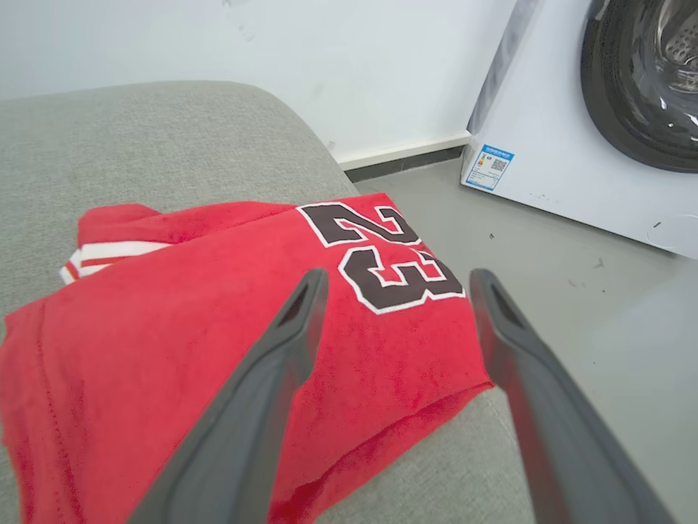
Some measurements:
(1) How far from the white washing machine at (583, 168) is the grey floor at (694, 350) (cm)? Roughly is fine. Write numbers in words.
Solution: forty-seven centimetres
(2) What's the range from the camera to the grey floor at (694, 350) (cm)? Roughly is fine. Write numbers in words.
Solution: sixty-eight centimetres
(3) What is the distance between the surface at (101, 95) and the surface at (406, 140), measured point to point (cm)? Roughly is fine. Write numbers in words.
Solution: fifty-nine centimetres
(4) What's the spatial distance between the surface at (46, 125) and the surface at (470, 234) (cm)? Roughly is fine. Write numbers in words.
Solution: seventy-eight centimetres
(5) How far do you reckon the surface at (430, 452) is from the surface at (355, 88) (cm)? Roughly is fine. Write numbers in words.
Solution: sixty-one centimetres
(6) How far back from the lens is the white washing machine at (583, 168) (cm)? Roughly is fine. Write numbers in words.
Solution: seventy-four centimetres
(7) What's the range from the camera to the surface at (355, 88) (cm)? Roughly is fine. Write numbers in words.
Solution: sixty-three centimetres
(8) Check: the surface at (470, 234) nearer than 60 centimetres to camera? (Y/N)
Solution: N
